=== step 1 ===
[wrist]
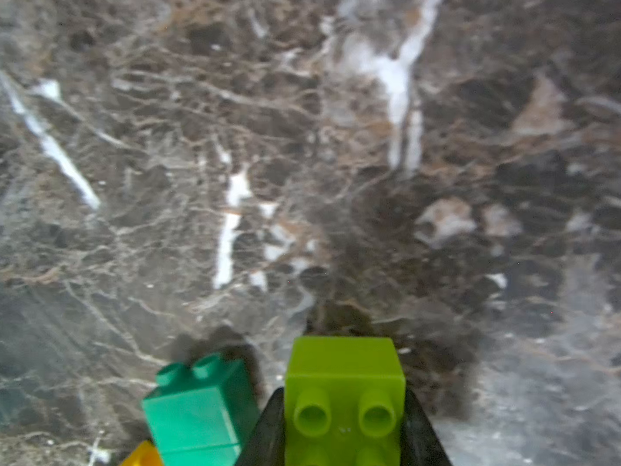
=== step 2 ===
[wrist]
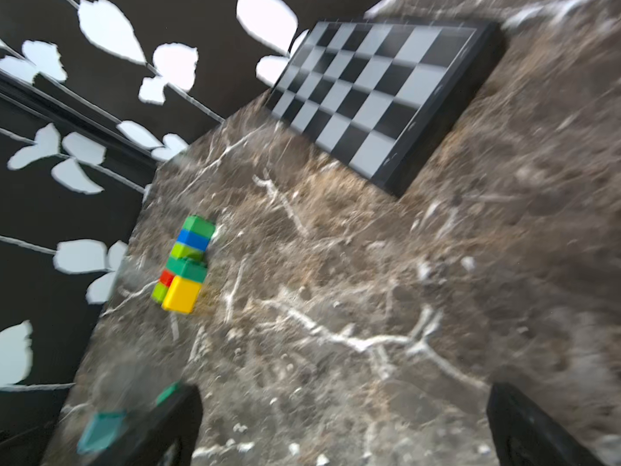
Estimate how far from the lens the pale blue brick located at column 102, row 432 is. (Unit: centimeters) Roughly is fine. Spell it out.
forty-two centimetres
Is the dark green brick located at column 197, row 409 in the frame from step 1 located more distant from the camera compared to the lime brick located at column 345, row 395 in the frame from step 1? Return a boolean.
true
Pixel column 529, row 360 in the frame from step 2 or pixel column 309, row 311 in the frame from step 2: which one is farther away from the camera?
pixel column 309, row 311 in the frame from step 2
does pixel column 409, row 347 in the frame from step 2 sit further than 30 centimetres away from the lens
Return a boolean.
false
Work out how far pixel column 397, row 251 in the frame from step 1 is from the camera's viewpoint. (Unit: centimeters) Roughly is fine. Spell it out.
nine centimetres
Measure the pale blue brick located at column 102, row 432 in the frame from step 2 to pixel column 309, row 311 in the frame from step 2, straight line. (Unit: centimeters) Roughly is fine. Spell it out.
thirty-six centimetres
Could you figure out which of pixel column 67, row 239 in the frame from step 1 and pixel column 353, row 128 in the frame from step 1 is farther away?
pixel column 67, row 239 in the frame from step 1
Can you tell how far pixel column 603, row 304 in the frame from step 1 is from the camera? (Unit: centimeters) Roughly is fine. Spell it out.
eight centimetres
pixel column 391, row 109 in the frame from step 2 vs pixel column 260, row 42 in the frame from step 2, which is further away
pixel column 260, row 42 in the frame from step 2
